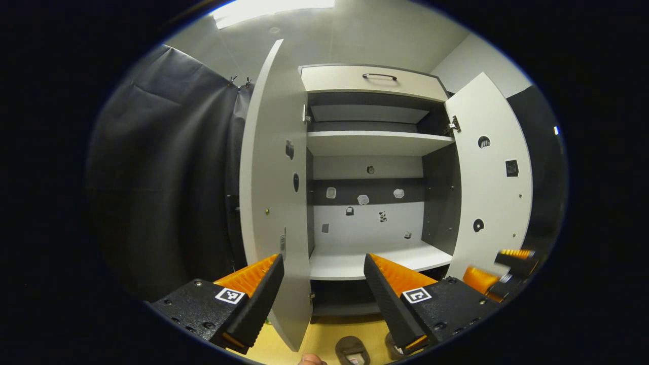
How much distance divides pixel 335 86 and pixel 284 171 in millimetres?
341

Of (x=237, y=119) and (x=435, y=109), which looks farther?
(x=237, y=119)

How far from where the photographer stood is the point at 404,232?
0.629 meters

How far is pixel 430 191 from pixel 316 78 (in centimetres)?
64.1

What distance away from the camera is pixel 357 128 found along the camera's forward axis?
0.647m

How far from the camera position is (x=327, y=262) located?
0.482 m

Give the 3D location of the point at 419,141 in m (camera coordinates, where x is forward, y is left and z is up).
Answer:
(0.430, -0.299, 0.155)

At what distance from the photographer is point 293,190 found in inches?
11.38

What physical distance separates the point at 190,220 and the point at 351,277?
23.63 inches

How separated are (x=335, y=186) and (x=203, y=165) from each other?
57.4cm

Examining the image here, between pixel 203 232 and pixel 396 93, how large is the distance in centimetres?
90.0

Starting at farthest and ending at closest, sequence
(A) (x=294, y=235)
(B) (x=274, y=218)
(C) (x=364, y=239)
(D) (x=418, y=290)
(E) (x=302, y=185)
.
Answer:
(C) (x=364, y=239)
(E) (x=302, y=185)
(A) (x=294, y=235)
(B) (x=274, y=218)
(D) (x=418, y=290)

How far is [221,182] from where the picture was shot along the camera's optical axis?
0.655 m

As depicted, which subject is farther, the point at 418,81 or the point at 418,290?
the point at 418,81

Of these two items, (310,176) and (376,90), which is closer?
(376,90)

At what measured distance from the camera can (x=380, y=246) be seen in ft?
1.981

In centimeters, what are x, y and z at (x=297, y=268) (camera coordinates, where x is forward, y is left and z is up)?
(28.4, 5.3, -19.0)

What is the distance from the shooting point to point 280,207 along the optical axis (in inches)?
8.66

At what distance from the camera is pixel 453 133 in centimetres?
37.2

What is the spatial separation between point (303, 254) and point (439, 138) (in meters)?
0.534

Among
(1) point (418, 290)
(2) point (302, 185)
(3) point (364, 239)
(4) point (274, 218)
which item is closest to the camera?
(1) point (418, 290)

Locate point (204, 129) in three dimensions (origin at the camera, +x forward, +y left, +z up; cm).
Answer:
(52.0, 51.7, 27.2)

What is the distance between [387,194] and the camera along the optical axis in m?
0.645
